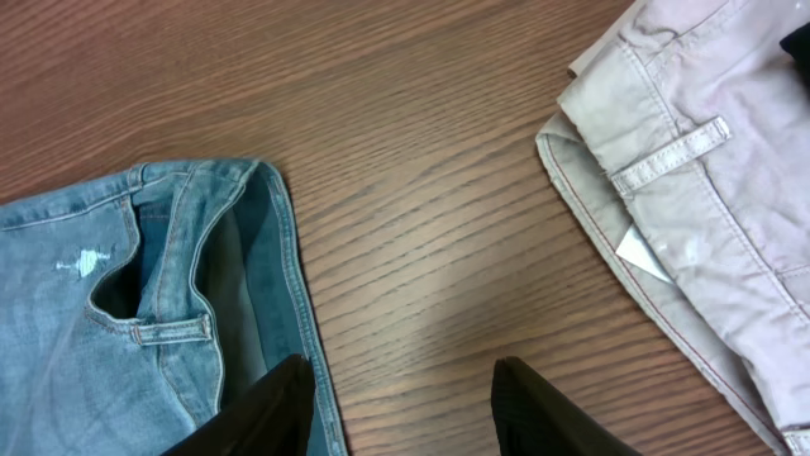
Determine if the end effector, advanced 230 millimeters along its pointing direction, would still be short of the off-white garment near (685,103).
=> no
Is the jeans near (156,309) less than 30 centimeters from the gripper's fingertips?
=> yes
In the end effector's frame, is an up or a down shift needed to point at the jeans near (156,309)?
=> down
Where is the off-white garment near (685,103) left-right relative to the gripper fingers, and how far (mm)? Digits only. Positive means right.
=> 135
